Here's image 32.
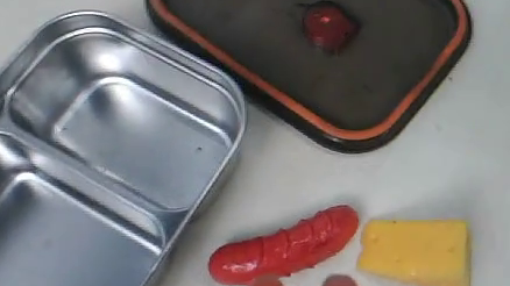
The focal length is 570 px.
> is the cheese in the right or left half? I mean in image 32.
right
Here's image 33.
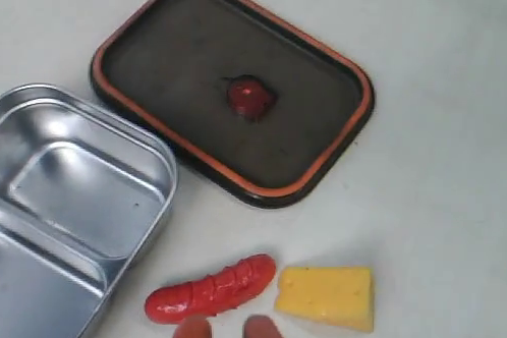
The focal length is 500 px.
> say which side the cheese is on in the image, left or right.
right
